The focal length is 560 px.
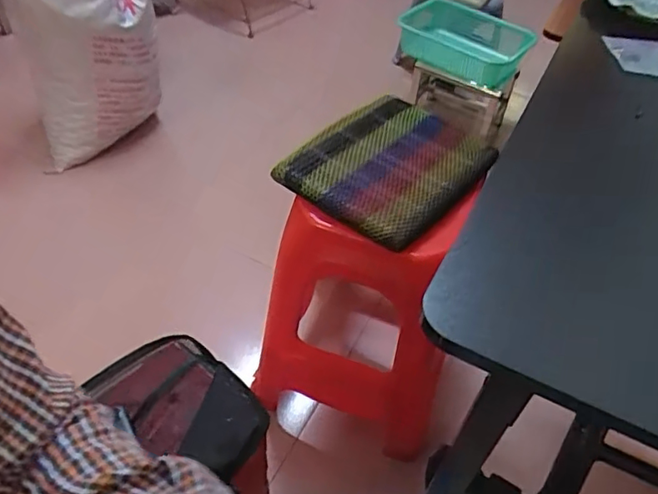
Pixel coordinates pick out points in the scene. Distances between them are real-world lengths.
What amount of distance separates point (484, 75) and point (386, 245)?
1.154 m

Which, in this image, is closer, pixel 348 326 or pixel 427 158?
pixel 427 158

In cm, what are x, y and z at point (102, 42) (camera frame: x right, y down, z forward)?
(-57.9, -52.3, 148.5)

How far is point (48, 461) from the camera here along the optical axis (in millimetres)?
319

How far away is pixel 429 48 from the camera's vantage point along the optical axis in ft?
5.512

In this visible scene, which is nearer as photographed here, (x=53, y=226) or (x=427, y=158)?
(x=427, y=158)

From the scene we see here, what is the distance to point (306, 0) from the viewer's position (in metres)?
2.459

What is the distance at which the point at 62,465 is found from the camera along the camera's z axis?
0.317 m

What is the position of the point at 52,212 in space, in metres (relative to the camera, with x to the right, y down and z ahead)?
(-1.032, -0.130, 2.187)

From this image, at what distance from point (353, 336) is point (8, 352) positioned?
101.1cm

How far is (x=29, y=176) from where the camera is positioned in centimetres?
216.6

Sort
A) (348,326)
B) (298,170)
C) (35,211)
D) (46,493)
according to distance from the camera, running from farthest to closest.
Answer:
(35,211), (348,326), (298,170), (46,493)

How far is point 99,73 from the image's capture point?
151.8 centimetres

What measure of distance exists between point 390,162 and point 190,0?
1.773 meters

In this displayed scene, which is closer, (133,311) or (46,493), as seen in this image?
(46,493)

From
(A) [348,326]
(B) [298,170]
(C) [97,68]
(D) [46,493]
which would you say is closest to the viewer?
(D) [46,493]

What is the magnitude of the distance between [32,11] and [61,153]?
37.0 cm

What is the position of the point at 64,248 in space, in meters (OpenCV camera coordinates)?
(-0.990, 0.005, 2.188)

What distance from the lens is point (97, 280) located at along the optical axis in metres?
2.170

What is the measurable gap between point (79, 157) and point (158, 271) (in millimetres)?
812

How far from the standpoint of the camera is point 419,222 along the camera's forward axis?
2.666 ft

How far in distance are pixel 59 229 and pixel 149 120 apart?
0.743 metres

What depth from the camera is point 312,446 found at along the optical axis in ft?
3.565
